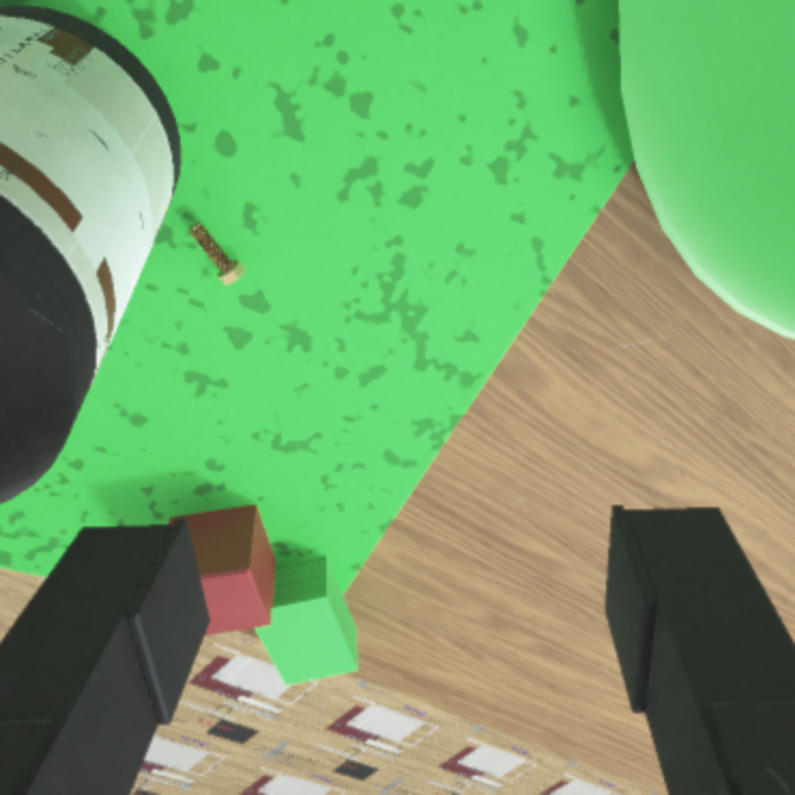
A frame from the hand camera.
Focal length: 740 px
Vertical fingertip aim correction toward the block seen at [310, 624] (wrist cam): Down
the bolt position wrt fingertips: 6.3 centimetres to the left, 1.4 centimetres up and 12.5 centimetres forward
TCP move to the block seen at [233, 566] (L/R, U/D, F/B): 7.0 centimetres to the left, 10.1 centimetres down and 11.9 centimetres forward
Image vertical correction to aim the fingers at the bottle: Up
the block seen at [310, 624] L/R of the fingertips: Left
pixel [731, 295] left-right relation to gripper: Right
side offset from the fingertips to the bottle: 5.9 centimetres to the left
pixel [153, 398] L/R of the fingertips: Left
